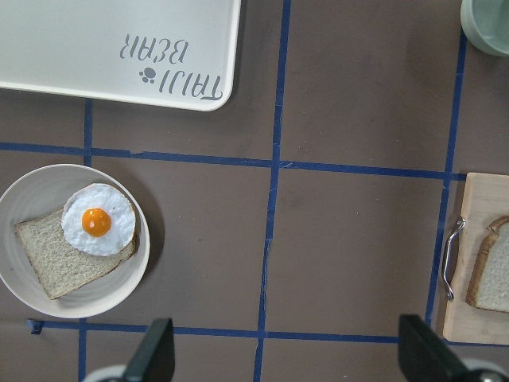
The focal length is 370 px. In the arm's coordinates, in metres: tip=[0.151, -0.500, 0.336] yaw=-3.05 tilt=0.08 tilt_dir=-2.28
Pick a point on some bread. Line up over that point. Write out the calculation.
Bread: at (64, 268)
Where the gripper would land: (253, 223)
Gap right in the picture ≈ -0.239 m
Gap up in the picture ≈ -0.047 m
Picture right, in the arm's axes = (cos(yaw), sin(yaw)) = (cos(-3.05), sin(-3.05)) = (-0.996, -0.091)
Picture up, in the arm's axes = (-sin(yaw), cos(yaw)) = (0.091, -0.996)
Move = gap right × picture right + gap up × picture up = -0.239 × (-0.996, -0.091) + (-0.047) × (0.091, -0.996) = (0.234, 0.069) m
Goal = tip + move = (0.151, -0.500) + (0.234, 0.069) = (0.385, -0.431) m
Length of the move = √(0.234² + 0.069²) = 0.244 m
Lined up already (within 0.02 m)? 0.244 ≥ 0.02, so no
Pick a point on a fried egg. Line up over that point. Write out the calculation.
Fried egg: at (98, 215)
Where the gripper would land: (253, 223)
Gap right in the picture ≈ -0.189 m
Gap up in the picture ≈ 0.020 m
Picture right, in the arm's axes = (cos(yaw), sin(yaw)) = (cos(-3.05), sin(-3.05)) = (-0.996, -0.091)
Picture up, in the arm's axes = (-sin(yaw), cos(yaw)) = (0.091, -0.996)
Move = gap right × picture right + gap up × picture up = -0.189 × (-0.996, -0.091) + 0.020 × (0.091, -0.996) = (0.190, -0.003) m
Goal = tip + move = (0.151, -0.500) + (0.190, -0.003) = (0.341, -0.503) m
Length of the move = √(0.190² + (-0.003)²) = 0.190 m
Lined up already (within 0.02 m)? 0.190 ≥ 0.02, so no
